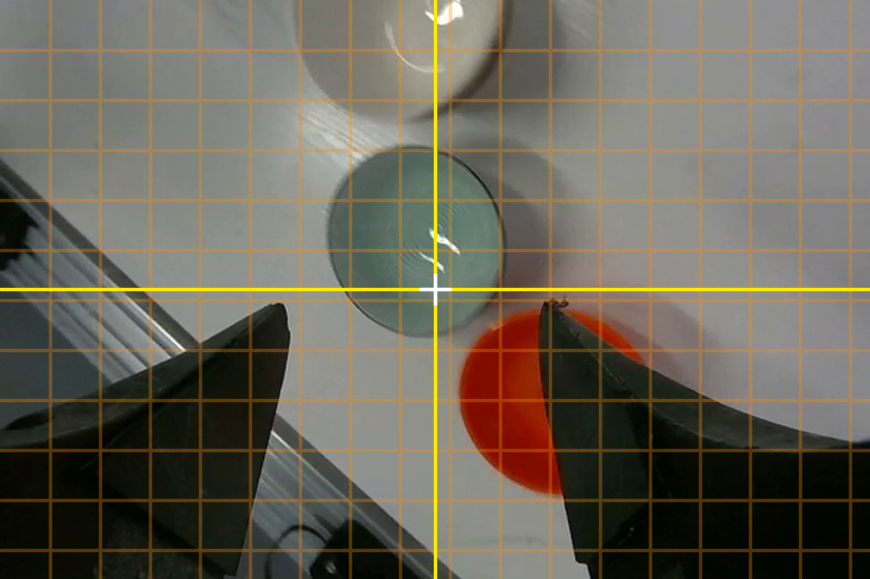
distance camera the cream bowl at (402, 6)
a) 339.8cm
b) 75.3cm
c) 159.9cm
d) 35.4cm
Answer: d)
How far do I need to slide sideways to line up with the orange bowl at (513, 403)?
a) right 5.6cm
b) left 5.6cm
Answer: a)
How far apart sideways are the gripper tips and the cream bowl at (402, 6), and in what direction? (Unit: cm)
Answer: Left 1.5cm
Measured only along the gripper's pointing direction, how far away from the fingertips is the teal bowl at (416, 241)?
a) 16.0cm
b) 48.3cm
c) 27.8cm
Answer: a)
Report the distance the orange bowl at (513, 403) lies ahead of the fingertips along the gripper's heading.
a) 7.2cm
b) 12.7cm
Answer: a)
